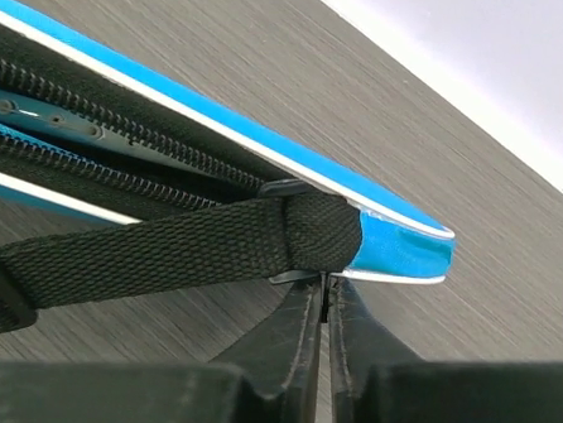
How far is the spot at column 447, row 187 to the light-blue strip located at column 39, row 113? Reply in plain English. Straight-line distance, the spot at column 447, row 187 to the light-blue strip located at column 39, row 113: 14.2in.
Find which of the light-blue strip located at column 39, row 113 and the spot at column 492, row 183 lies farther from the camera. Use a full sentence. Checking the light-blue strip located at column 39, row 113 against the spot at column 492, row 183, the farther from the camera turns out to be the spot at column 492, row 183.
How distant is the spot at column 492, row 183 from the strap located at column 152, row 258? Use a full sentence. The actual distance between the strap located at column 152, row 258 and the spot at column 492, row 183 is close to 15.7in.
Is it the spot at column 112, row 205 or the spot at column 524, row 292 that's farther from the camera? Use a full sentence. Between the spot at column 112, row 205 and the spot at column 524, row 292, the one lying at greater depth is the spot at column 524, row 292.
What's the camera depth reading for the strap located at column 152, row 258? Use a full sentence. The distance from the camera to the strap located at column 152, row 258 comes out to 4.6in.
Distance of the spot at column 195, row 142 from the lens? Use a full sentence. The distance from the camera to the spot at column 195, row 142 is 5.2in.
